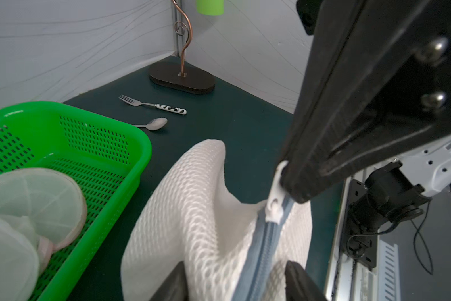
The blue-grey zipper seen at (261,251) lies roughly 3cm from the fingertips.
